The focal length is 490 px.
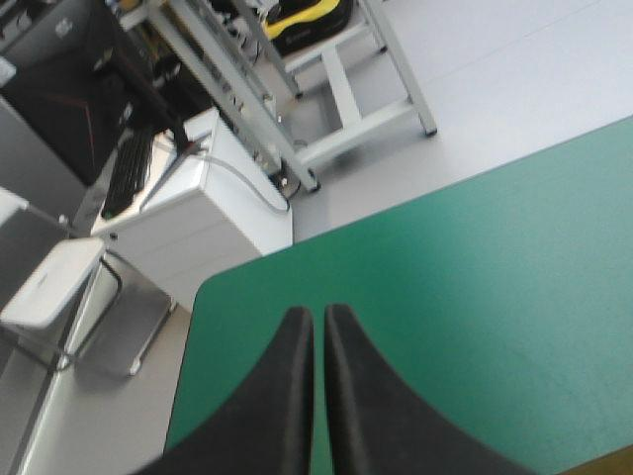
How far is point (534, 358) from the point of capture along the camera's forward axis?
0.450 m

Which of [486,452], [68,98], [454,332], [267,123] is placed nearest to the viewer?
[486,452]

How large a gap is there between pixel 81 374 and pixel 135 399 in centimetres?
35.0

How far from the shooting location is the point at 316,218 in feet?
5.210

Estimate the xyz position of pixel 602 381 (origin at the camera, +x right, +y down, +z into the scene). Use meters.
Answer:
(0.240, 0.140, 0.410)

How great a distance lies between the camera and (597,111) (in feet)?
4.561

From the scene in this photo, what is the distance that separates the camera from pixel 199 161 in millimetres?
1270

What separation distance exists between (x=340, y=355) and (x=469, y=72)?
1885 millimetres

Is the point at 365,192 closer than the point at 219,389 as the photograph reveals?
No

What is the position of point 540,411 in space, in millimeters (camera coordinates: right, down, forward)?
(191, 166, 414)

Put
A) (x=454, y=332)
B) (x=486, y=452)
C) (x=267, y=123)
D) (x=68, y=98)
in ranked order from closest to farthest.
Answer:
(x=486, y=452), (x=454, y=332), (x=68, y=98), (x=267, y=123)

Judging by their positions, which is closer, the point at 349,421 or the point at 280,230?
the point at 349,421

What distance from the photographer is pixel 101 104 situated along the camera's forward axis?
118.4cm

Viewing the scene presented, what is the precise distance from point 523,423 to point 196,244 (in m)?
1.018

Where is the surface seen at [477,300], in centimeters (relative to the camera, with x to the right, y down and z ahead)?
(17.3, 9.2, 51.7)

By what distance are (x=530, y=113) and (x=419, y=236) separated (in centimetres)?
108.6

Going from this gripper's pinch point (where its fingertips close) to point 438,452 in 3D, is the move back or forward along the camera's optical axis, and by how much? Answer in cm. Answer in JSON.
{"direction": "back", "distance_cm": 5.8}

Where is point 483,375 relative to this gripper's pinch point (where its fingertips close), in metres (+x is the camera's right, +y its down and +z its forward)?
(0.156, 0.119, 0.337)

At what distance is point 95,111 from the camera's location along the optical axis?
1173 mm

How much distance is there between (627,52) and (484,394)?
1.495 metres

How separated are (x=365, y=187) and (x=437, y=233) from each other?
3.253 feet

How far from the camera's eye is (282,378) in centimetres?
8.3

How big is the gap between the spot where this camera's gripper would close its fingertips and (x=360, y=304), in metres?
0.463

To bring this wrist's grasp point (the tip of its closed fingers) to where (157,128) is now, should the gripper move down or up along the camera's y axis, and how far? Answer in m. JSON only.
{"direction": "up", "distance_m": 0.258}

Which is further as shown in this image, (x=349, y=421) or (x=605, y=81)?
(x=605, y=81)

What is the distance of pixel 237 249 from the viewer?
4.341 feet

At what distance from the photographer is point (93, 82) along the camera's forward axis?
1164mm
